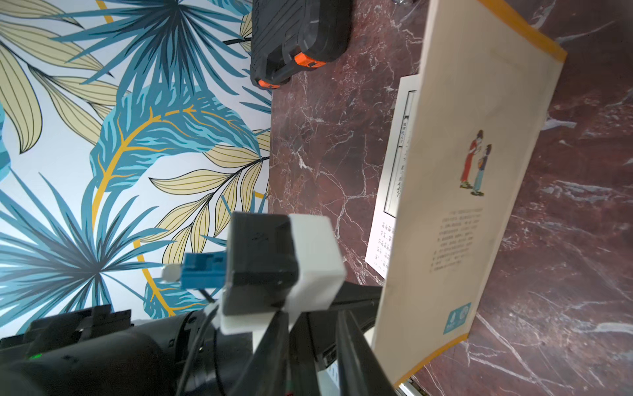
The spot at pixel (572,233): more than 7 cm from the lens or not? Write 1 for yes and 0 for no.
1
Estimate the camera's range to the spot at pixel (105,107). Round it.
about 56 cm
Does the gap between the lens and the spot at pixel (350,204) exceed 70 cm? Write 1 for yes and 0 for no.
0
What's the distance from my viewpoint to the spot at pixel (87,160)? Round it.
about 56 cm
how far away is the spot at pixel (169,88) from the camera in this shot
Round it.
about 63 cm
